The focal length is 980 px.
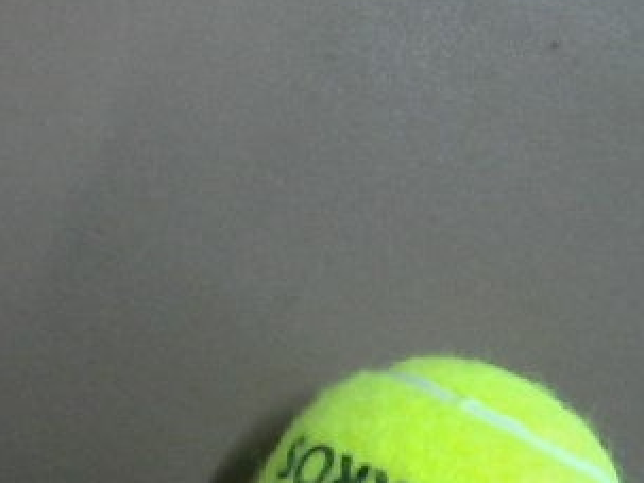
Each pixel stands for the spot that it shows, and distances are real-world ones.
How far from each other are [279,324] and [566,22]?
9.1cm

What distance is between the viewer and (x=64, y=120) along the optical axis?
0.200 meters

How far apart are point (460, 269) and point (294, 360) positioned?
4.0 centimetres

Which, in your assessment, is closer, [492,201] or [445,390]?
[445,390]

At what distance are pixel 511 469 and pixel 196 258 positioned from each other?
0.079 metres

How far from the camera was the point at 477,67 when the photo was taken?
0.690ft

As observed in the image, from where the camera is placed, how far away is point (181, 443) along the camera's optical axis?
0.205 metres

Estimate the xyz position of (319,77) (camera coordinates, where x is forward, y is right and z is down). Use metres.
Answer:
(0.206, -0.001, -0.035)

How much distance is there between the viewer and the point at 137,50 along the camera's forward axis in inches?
7.93

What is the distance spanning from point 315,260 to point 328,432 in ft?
0.164

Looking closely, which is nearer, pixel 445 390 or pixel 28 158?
pixel 445 390

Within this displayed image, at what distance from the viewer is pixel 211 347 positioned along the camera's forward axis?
20.5 cm

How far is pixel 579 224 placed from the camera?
0.214 m

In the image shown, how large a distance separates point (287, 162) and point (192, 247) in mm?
26

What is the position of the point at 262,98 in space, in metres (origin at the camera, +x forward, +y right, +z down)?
(0.205, -0.013, -0.030)

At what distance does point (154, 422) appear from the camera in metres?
0.204

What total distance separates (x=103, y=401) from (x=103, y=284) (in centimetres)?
2.3

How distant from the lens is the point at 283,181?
0.206m

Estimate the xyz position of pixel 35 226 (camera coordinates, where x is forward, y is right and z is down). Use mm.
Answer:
(200, -57, -3)

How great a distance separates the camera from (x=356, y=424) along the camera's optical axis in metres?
0.164

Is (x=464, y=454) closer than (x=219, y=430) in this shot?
Yes
